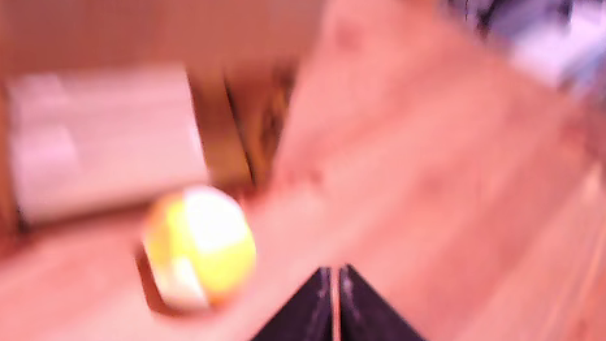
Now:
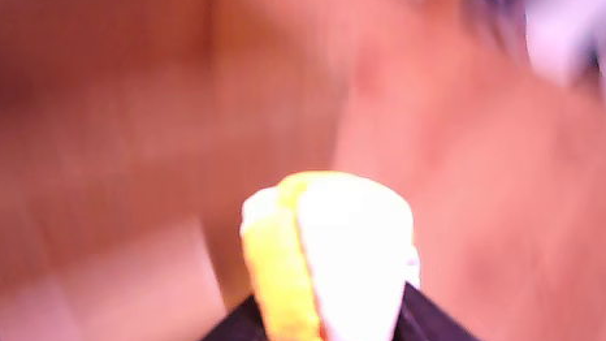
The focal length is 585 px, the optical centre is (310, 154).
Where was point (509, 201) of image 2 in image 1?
[463, 144]
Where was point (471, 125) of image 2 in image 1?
[437, 86]
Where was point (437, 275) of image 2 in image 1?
[394, 186]
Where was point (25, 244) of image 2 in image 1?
[68, 17]
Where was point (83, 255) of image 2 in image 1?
[108, 51]
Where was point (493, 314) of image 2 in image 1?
[440, 219]
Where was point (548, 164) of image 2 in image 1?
[501, 124]
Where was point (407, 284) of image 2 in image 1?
on the gripper
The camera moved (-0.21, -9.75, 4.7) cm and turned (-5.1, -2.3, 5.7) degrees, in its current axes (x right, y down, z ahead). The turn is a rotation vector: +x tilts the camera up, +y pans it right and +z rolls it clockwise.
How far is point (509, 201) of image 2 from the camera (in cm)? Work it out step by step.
Same point in image 1: (463, 144)
Lens distortion: small
With the camera's turn undone = (463, 144) rotated by (5.1, 2.3, -5.7) degrees = (485, 75)
Disparity in y = 75 − 201 = -126 px
Pixels from centre = 75 − 154 = -79 px
Depth = (focal length × move down − pixels from centre × move ahead) / disparity = (585 × (-9.75) − (-79) × 4.7) / (-126) = (-5703.75 − (-371.3)) / (-126) = -5332.45 / (-126) = 42.3 cm
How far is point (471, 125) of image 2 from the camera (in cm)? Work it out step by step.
Same point in image 1: (437, 86)
Lens distortion: small
With the camera's turn undone = (437, 86) rotated by (5.1, 2.3, -5.7) degrees = (454, 18)
Disparity in y = 18 − 125 = -107 px
Pixels from centre = 18 − 154 = -136 px
Depth = (focal length × move down − pixels from centre × move ahead) / disparity = (585 × (-9.75) − (-136) × 4.7) / (-107) = (-5703.75 − (-639.2)) / (-107) = -5064.55 / (-107) = 47.3 cm
